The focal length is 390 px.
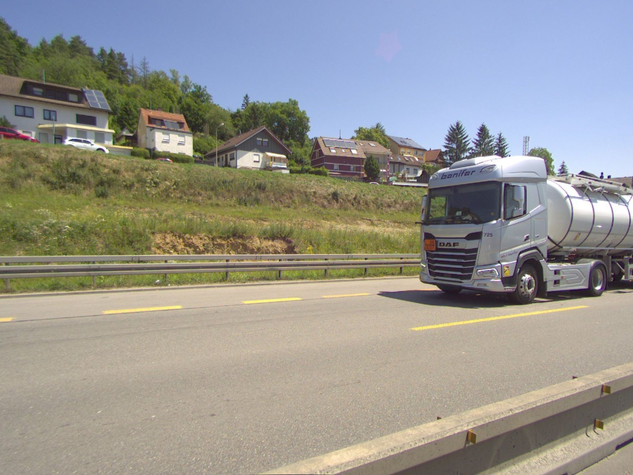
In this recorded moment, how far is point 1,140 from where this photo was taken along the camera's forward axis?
102ft

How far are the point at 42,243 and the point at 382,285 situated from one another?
1215 centimetres

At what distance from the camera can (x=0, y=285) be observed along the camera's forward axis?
1140 cm

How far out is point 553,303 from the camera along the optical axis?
9.72 meters

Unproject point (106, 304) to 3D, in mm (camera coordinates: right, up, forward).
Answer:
(-4453, -1371, 8006)

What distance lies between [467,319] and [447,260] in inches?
157

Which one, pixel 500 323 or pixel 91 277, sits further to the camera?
pixel 91 277

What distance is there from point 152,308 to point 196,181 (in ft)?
105

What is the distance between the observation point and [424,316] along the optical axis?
7.66 m

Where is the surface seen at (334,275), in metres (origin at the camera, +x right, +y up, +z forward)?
(0.66, -1.39, 14.70)

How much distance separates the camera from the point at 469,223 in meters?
10.6

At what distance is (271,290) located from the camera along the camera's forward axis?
10745 millimetres

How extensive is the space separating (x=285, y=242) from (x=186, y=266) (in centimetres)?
866

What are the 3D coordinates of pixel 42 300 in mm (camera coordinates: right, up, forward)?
(-6186, -1361, 8475)

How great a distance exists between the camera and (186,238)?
701 inches

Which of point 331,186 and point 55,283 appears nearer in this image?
point 55,283

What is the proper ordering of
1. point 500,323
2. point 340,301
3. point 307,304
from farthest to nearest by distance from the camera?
1. point 340,301
2. point 307,304
3. point 500,323

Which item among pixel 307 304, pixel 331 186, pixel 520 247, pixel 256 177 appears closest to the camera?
pixel 307 304

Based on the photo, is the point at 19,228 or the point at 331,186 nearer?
the point at 19,228

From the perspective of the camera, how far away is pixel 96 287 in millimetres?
10083

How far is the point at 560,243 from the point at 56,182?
32566 millimetres

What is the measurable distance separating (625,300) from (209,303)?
10577 mm

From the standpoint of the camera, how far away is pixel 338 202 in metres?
49.4
